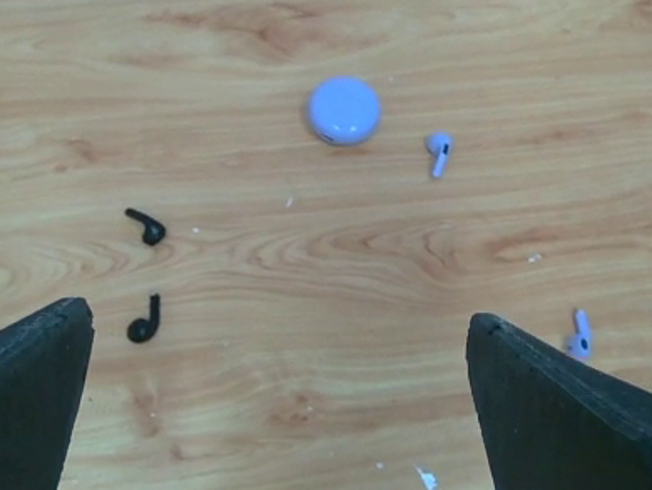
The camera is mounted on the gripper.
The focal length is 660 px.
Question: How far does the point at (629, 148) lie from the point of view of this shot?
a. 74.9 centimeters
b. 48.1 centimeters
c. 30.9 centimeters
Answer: b.

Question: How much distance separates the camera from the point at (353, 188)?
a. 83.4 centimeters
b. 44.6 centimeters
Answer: b.

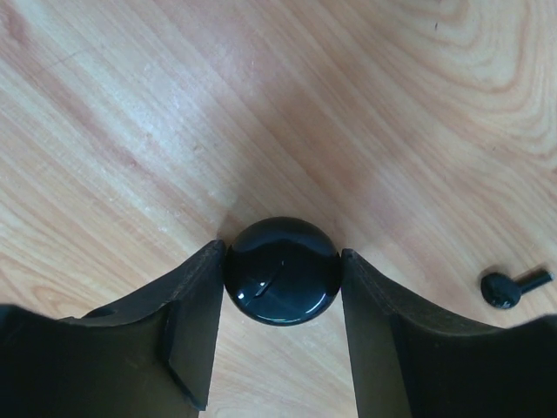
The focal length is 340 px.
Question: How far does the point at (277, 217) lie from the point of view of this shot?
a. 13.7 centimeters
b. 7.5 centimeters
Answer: a.

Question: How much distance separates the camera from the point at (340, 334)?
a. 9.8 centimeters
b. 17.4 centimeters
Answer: b.

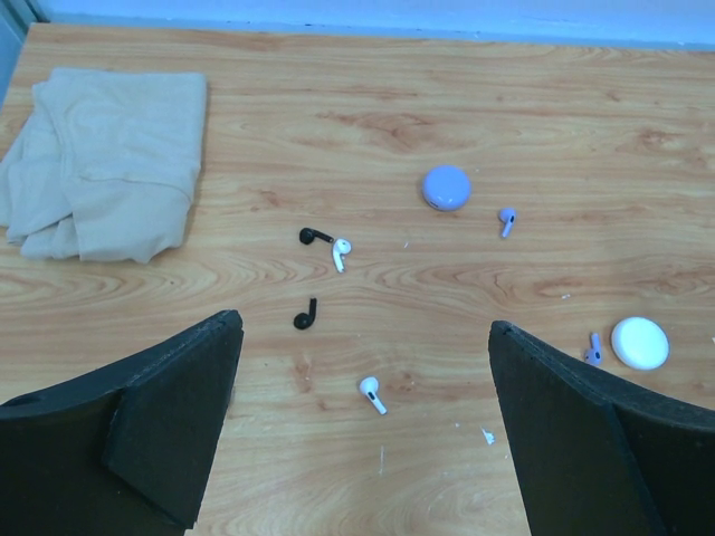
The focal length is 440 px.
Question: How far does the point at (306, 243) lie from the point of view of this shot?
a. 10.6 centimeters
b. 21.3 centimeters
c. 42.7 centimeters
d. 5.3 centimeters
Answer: c.

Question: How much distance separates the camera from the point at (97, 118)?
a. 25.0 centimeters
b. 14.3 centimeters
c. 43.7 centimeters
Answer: c.

